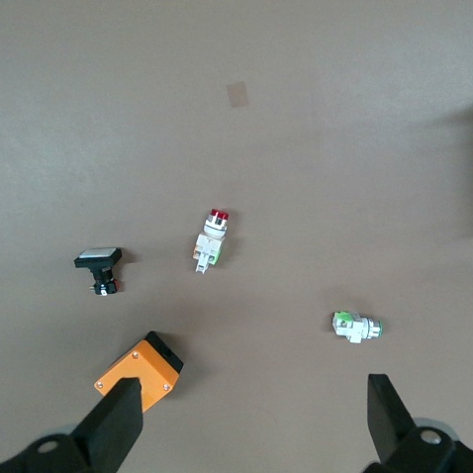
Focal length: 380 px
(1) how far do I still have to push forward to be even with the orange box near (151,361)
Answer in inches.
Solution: Roughly 12.5 in.
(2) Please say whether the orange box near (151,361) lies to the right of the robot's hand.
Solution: no
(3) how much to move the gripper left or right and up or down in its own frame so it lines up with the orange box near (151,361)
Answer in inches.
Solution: Left: 6.1 in / down: 4.8 in.
